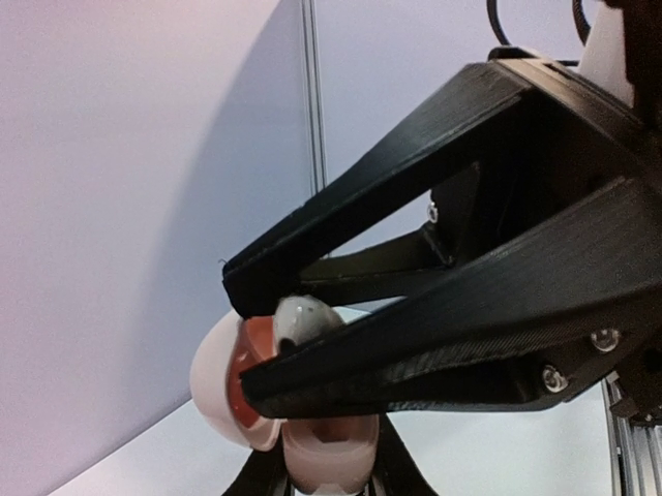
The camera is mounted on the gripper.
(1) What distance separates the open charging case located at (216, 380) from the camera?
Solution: The depth is 0.07 m.
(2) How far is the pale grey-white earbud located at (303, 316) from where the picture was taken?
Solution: Somewhere near 0.07 m.
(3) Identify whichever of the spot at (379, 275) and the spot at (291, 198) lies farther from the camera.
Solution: The spot at (291, 198) is farther.
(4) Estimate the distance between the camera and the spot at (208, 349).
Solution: Maybe 0.07 m.
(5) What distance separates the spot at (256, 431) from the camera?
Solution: I'd say 0.07 m.
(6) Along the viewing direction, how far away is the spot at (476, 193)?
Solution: It's about 0.07 m away.
